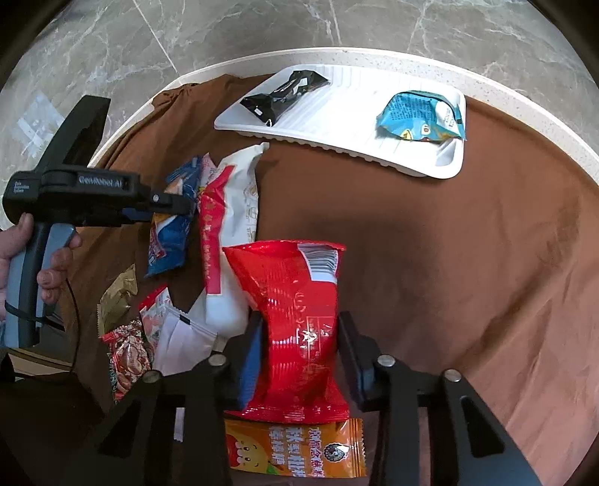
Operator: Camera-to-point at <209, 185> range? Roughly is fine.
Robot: About 15 centimeters.
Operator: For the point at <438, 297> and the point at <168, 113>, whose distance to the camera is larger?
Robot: The point at <168, 113> is farther.
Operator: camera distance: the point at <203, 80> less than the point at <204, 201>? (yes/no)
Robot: No.
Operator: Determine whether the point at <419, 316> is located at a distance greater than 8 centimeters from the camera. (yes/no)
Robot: Yes.
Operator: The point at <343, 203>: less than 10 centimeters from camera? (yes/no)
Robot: No.
